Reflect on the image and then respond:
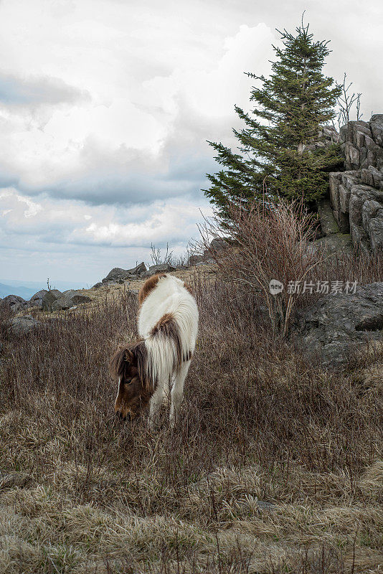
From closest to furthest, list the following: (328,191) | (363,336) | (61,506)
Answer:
(61,506)
(363,336)
(328,191)

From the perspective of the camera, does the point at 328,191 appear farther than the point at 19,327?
Yes

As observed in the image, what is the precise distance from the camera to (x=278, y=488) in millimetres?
2828

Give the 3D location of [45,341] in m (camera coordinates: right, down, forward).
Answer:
(-2.79, 1.05, 7.83)

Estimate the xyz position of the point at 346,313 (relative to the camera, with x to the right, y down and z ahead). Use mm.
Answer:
(2367, 399, 6238)

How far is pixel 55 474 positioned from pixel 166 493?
0.86 meters

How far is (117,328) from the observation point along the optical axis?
27.1 ft

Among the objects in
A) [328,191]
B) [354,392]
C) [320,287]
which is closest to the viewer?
[354,392]

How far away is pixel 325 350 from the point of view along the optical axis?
229 inches

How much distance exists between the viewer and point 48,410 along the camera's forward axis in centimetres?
428

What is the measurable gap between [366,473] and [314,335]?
11.2 ft

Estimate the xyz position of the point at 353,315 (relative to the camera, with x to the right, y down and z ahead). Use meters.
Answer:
(2.45, 0.43, 6.18)

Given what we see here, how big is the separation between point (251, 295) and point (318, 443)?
459cm

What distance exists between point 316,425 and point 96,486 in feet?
6.60

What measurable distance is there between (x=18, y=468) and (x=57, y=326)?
5.43 metres

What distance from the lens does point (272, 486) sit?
9.28 feet

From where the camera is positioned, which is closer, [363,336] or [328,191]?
[363,336]

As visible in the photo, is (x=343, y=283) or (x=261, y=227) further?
(x=343, y=283)

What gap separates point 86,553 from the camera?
218 centimetres

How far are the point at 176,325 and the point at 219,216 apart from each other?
3.92 meters

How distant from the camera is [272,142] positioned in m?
14.8

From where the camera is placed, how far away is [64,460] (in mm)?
3432

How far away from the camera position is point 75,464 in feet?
10.1
